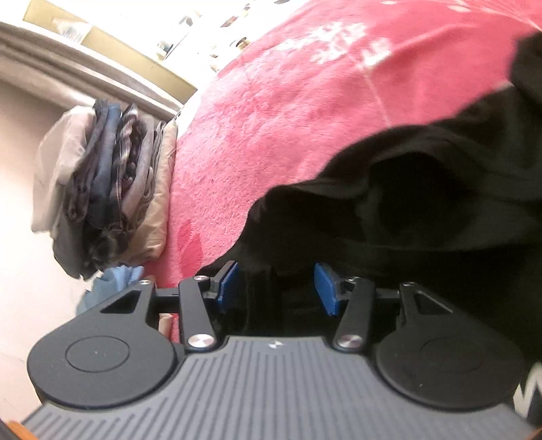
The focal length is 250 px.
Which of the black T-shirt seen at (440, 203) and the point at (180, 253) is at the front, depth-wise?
The black T-shirt seen at (440, 203).
